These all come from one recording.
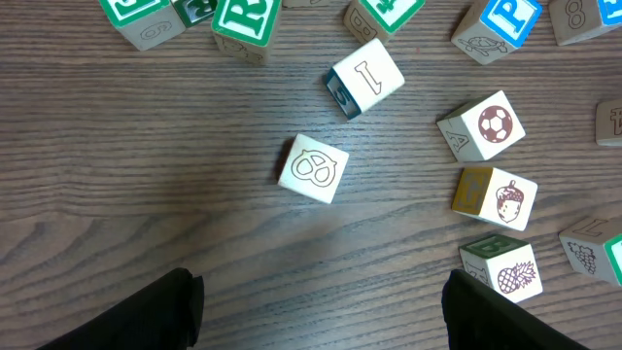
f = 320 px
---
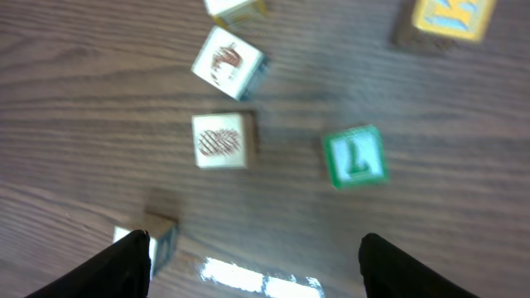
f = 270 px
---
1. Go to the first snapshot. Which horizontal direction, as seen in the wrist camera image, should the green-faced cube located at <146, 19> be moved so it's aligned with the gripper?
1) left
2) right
2
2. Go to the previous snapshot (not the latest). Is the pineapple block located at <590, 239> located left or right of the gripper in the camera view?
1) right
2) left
1
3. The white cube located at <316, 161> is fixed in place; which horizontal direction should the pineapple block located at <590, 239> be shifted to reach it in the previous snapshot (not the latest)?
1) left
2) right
1
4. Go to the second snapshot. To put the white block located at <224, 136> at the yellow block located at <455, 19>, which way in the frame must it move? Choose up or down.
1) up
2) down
1
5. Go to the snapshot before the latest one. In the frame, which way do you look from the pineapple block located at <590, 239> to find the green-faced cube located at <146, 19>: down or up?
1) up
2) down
1
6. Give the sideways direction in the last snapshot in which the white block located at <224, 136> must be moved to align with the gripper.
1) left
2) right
2
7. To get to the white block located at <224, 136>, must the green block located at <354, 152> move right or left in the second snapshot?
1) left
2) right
1
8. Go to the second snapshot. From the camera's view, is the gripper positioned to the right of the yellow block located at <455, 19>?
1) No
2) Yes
1
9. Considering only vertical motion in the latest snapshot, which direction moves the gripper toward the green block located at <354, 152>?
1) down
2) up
2
